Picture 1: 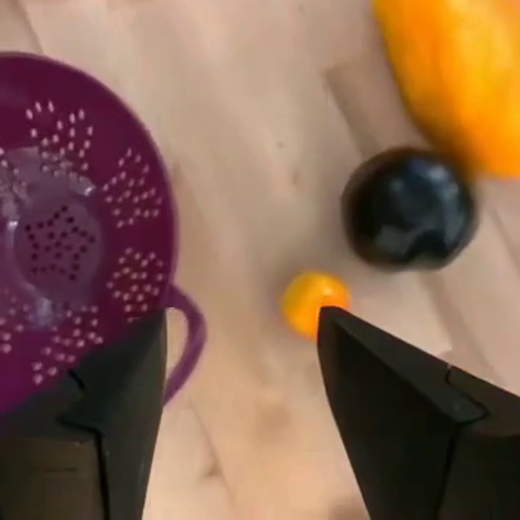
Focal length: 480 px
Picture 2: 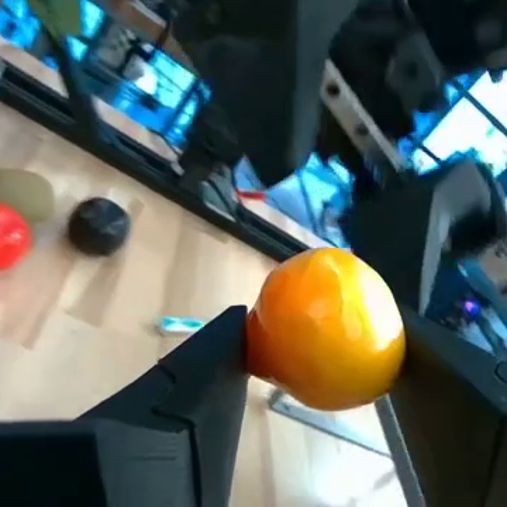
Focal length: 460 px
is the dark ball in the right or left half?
left
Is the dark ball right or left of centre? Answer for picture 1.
right
